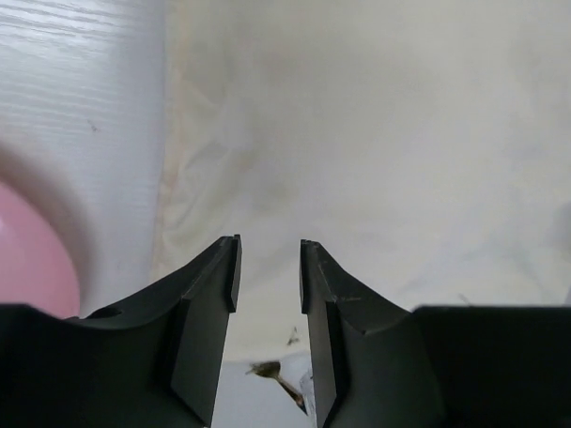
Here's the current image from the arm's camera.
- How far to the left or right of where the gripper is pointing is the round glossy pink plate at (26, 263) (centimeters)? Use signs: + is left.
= 15
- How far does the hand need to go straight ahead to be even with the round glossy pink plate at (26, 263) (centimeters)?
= 3
